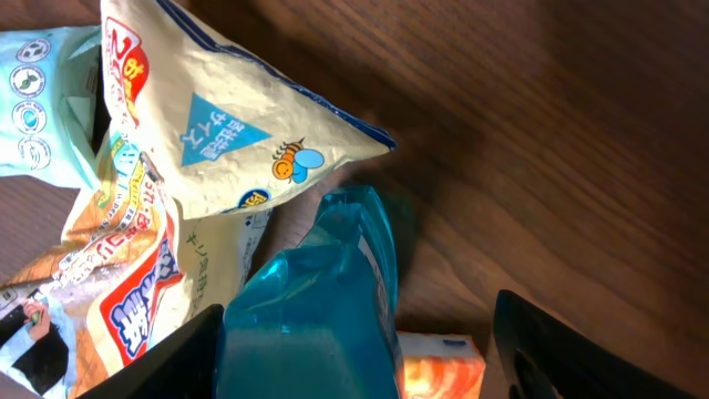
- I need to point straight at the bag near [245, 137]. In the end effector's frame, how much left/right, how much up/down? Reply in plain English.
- To line the gripper up with the bag near [245, 137] in its own frame, it should move 3.8 centimeters to the left and 3.7 centimeters up.
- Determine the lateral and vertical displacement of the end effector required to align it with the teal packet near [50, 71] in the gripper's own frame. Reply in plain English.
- Go 13.0 centimeters to the left and 5.7 centimeters up.
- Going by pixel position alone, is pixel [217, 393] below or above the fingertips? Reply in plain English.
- Pixel [217, 393] appears below the fingertips in the image.
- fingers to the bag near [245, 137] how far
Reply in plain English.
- About 7.5 centimeters.
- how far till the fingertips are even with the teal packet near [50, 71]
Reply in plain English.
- Around 8.9 centimeters to go.
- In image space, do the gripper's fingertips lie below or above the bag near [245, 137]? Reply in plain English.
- In the image, the gripper's fingertips are below the bag near [245, 137].
